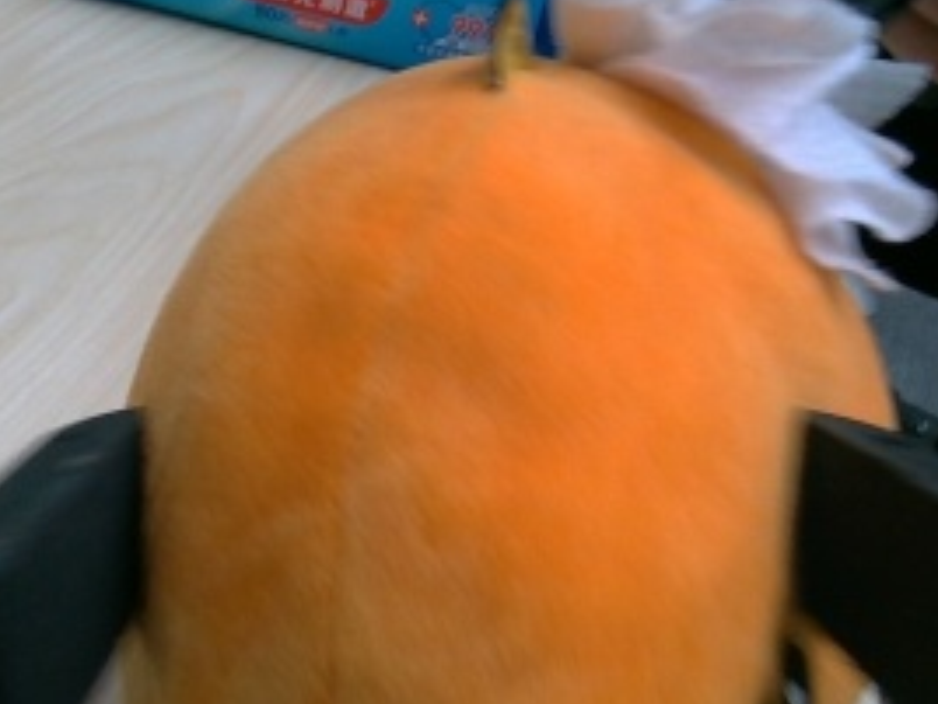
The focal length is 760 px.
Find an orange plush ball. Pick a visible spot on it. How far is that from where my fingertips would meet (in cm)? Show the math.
Where the fingertips would meet: at (463, 446), depth: about 11.4 cm
Orange plush ball: at (505, 334), depth: about 8.1 cm
Ahead = object depth - fingertip depth = 8.1 - 11.4 = -3.3 cm
Right of the fingertips: about 0.2 cm
Down from the fingertips: about -1.4 cm
Distance = sqrt(ahead^2 + right^2 + down^2) = sqrt((-3.3)^2 + 0.2^2 + (-1.4)^2) = 3.6 cm
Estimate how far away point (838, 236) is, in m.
0.096
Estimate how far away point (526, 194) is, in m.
0.085
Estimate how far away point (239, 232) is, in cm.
8.5
